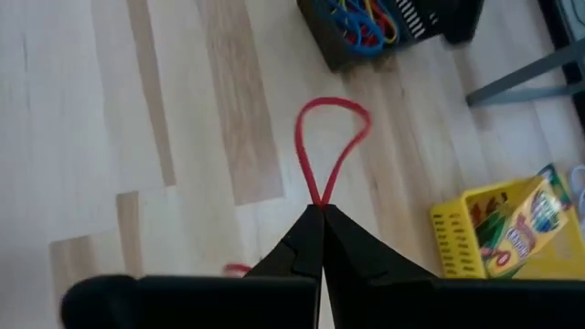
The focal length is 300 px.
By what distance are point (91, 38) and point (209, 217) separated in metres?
0.175

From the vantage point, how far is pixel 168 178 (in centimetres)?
23.8

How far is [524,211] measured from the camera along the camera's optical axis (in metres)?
0.272

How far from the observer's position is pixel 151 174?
23.5 cm

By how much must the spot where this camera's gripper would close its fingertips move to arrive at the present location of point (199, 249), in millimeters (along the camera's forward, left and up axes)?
(127, 85, -48)

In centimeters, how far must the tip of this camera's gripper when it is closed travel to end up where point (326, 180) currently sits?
17.8

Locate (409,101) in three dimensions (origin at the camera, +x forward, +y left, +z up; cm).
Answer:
(34.2, -13.5, 7.4)

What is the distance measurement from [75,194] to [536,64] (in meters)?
0.432

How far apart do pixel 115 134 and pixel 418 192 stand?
294mm

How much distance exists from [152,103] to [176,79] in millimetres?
31

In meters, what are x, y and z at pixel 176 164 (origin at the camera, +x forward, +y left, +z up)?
(0.243, 0.095, 0.002)

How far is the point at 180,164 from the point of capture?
0.244m

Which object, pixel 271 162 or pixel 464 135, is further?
pixel 464 135

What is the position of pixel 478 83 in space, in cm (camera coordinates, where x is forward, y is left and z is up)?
(38.8, -24.5, 10.9)

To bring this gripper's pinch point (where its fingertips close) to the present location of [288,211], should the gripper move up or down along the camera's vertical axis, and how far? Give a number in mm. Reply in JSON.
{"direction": "down", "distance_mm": 22}

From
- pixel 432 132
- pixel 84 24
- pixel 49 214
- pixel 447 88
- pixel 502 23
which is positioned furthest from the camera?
pixel 502 23

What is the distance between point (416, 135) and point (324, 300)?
0.668ft

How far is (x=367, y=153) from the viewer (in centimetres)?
30.8

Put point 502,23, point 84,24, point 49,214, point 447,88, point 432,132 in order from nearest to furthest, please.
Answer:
point 49,214 < point 84,24 < point 432,132 < point 447,88 < point 502,23

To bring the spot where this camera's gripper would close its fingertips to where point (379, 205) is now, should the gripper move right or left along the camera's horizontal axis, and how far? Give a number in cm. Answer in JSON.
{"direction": "right", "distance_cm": 7.8}

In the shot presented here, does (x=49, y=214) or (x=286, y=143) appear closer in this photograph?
(x=49, y=214)

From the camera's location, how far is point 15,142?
0.686ft

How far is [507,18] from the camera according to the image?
439 millimetres

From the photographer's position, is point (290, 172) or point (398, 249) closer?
point (290, 172)

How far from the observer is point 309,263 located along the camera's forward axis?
0.063m

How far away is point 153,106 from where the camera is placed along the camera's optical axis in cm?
24.5

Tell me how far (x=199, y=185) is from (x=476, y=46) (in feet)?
1.335
